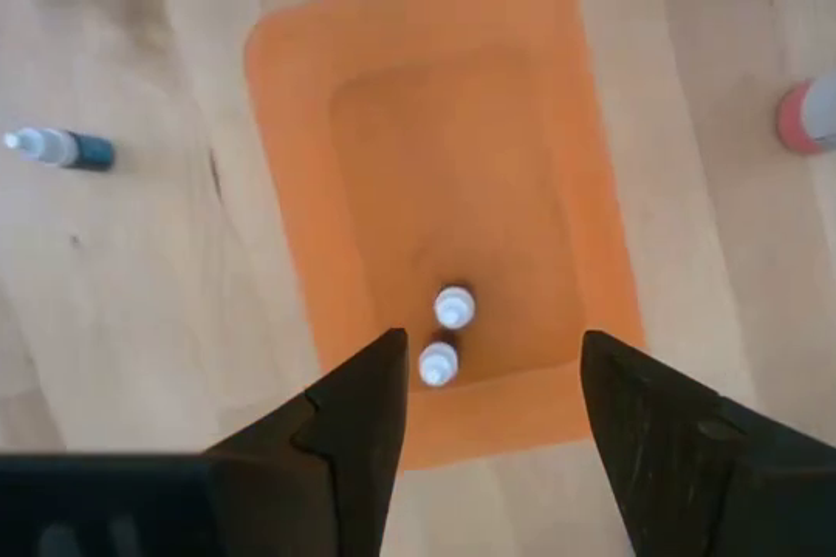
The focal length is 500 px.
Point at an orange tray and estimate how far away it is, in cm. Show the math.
Location: (424, 95)
Edges: (292, 251), (614, 186)
Apparent size = √((614 - 292)² + (251 - 186)²) = 328 px
True size ≈ 16.7 cm
Distance from the camera = focal length × true size / apparent size = 500 × 16.7 / 328 = 25.5 cm
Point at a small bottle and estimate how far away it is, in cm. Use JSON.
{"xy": [59, 147], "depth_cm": 23.2}
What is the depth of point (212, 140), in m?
0.258
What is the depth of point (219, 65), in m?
0.253
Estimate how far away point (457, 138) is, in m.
0.250
